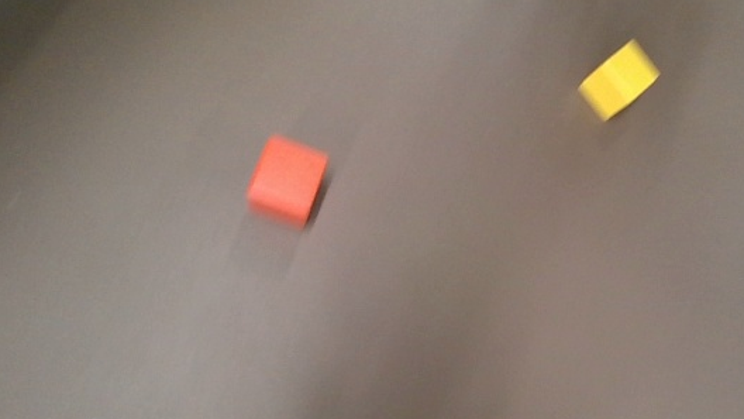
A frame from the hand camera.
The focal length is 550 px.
- object width the yellow cube located at x=624, y=76: 50 mm
- distance from camera to the orange cube located at x=283, y=186: 443 mm
- gripper opening for the orange cube located at x=283, y=186: 52 mm
- distance from camera to the yellow cube located at x=624, y=76: 585 mm
- the yellow cube located at x=624, y=76 tip-to-tip length: 78 mm
